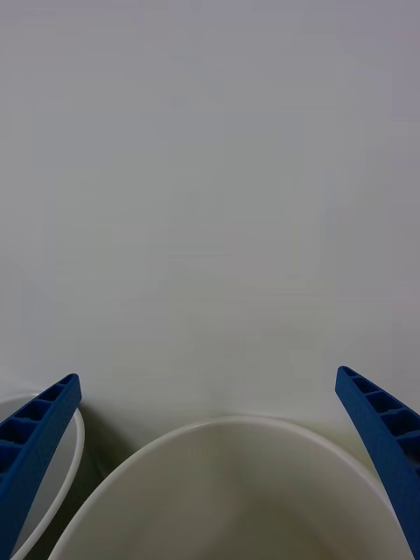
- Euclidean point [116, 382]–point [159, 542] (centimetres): 12.1
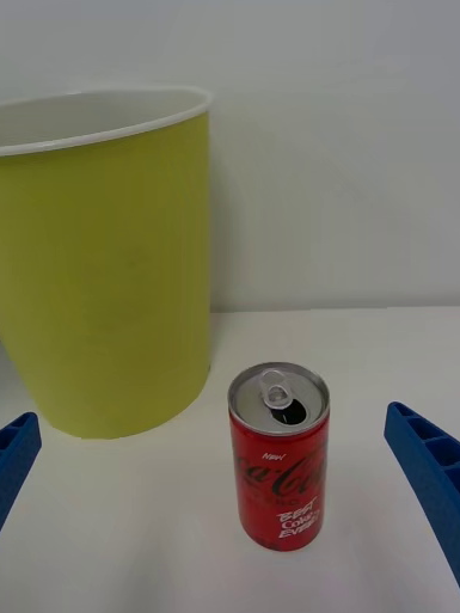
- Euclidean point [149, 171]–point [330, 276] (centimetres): 27.4
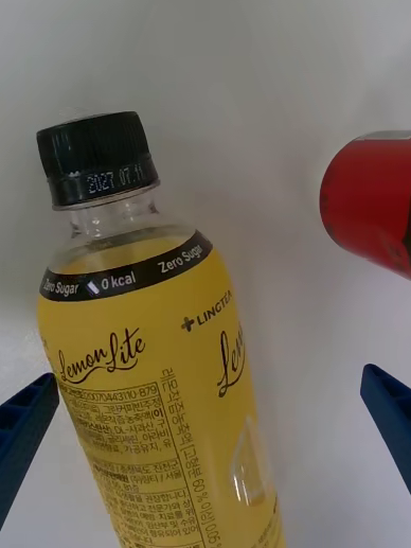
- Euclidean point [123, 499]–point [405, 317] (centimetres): 15.4
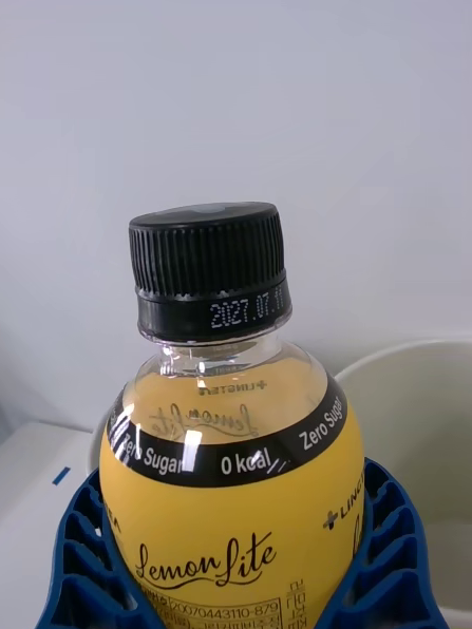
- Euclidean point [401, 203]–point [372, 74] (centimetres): 8.5
